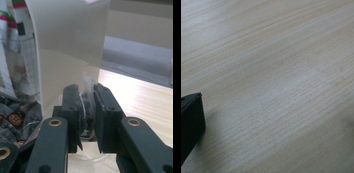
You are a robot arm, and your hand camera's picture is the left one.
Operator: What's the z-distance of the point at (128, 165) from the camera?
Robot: About 0.070 m from the camera.
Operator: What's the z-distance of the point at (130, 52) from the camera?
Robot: About 2.055 m from the camera.
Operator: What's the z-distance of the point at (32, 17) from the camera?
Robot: About 0.095 m from the camera.
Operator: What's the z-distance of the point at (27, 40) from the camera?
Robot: About 0.112 m from the camera.
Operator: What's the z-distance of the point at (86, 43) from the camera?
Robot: About 0.186 m from the camera.
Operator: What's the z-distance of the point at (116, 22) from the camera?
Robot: About 1.378 m from the camera.
